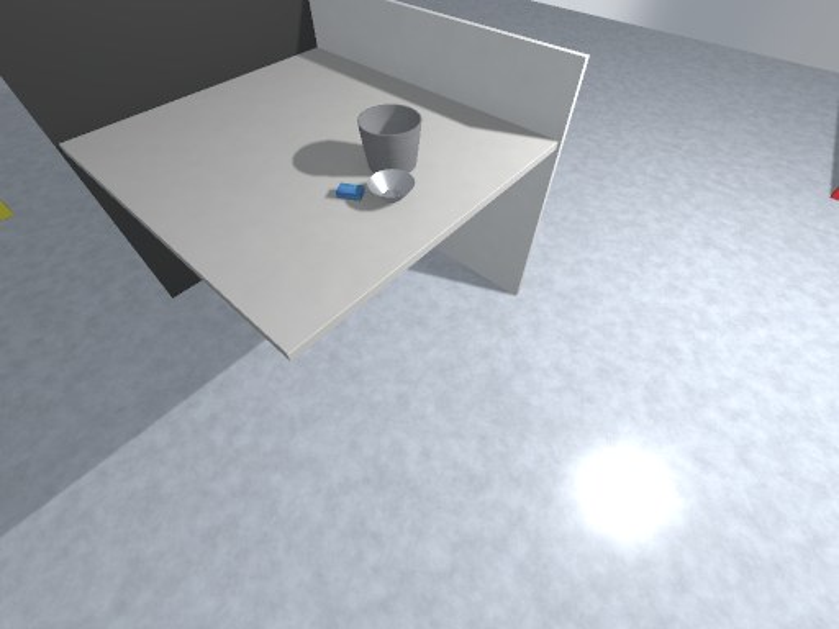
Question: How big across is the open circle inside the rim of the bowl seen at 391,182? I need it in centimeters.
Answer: 12.7

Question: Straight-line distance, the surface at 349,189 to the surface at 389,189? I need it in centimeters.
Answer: 11.0

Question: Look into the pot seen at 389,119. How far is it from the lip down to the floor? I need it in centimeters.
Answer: 13.1

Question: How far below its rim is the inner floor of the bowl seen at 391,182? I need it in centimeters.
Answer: 4.2

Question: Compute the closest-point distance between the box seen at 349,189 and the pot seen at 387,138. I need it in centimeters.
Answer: 8.6

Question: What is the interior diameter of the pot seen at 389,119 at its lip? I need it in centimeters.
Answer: 17.1

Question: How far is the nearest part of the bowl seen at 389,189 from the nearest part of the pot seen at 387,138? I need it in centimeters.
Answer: 2.5

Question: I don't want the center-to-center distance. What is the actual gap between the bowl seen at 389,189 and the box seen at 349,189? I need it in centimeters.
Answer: 2.7

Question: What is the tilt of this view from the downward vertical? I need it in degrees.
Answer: 38

